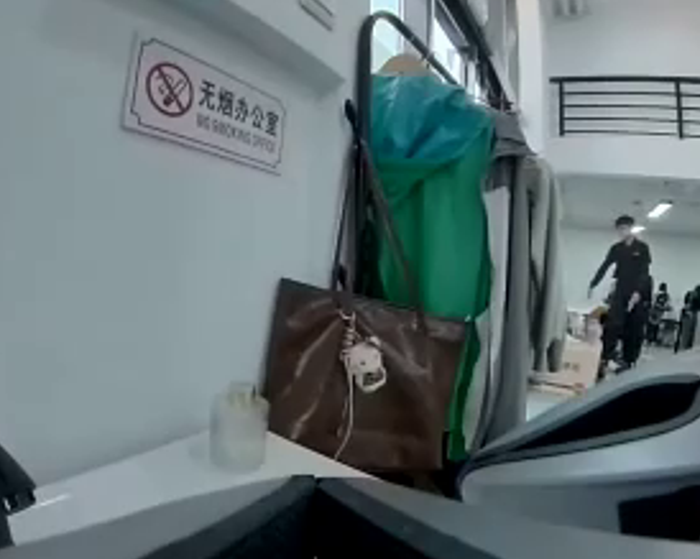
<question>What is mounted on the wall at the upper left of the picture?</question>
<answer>a no-smoking sign</answer>
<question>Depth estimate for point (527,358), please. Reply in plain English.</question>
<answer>Around 70.5cm.</answer>
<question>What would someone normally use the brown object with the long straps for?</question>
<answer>carrying belongings</answer>
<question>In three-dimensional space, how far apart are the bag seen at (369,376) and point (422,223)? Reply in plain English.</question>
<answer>The distance is about 33.5cm.</answer>
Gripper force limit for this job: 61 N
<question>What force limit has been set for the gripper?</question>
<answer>61 N</answer>
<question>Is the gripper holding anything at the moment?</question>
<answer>no, it looks empty</answer>
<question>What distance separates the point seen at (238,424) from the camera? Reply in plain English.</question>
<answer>Around 38.4cm.</answer>
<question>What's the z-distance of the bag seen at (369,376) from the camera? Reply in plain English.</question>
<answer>Maybe 55.2cm.</answer>
